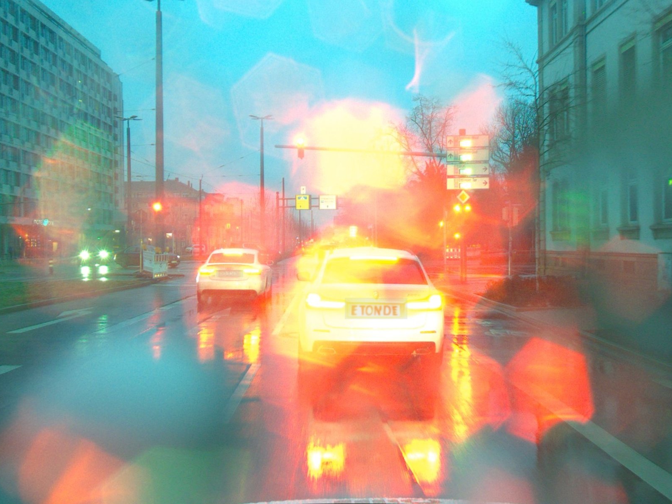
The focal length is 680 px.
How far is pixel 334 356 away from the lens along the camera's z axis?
24.7 feet

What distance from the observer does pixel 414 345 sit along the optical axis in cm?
757

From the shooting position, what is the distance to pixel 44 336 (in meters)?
11.7

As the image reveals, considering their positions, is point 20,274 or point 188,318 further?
point 20,274

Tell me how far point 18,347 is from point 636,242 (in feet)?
60.6

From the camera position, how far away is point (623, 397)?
700cm

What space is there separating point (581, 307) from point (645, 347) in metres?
5.50

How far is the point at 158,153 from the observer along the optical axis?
30423 millimetres

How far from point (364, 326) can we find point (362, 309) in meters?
0.18

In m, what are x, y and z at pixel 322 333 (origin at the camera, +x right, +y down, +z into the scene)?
(-0.15, 0.86, 7.56)

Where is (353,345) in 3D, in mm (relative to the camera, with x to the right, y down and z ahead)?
(191, 989, 7517)

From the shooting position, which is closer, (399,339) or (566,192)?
(399,339)

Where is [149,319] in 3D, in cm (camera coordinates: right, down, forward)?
(-381, 132, 1398)

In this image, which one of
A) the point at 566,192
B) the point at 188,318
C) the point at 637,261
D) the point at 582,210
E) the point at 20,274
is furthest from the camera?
the point at 20,274

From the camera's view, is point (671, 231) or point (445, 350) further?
point (671, 231)

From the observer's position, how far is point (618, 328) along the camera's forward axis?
36.8 feet

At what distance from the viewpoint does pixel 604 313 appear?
14.3m

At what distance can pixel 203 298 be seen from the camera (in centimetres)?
1731

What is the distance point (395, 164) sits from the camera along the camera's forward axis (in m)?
28.9

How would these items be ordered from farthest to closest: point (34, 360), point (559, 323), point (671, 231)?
point (671, 231) → point (559, 323) → point (34, 360)

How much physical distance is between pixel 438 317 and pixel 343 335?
109 centimetres

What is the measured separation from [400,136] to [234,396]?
22.6 metres

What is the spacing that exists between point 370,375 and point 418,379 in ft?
1.76
